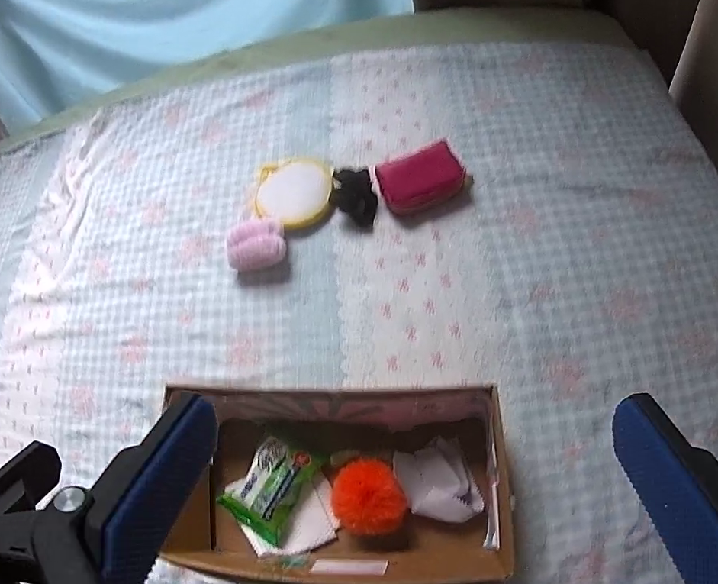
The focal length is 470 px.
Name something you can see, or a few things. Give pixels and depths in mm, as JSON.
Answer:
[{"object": "cardboard box", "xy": [335, 572], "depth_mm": 337}]

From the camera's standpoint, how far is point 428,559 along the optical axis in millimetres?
357

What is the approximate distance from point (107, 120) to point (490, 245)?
725 mm

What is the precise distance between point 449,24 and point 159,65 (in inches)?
28.88

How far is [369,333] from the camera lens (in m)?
0.51

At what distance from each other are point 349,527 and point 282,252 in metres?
0.31

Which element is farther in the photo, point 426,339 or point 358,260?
point 358,260

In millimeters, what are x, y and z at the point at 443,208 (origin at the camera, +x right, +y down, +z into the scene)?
(101, -100, 549)

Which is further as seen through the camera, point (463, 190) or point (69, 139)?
point (69, 139)

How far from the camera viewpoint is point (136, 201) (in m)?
0.66

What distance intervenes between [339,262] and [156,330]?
0.825 ft

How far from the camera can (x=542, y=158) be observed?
1.802 ft

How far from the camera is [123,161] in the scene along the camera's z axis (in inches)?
27.64

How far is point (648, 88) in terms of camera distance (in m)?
0.56

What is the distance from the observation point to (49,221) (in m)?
0.69

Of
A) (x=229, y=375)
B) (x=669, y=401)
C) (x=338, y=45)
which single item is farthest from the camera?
(x=338, y=45)

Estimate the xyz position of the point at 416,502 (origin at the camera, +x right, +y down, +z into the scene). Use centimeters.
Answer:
(4.9, 19.2, 39.4)

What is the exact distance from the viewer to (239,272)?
0.57 metres
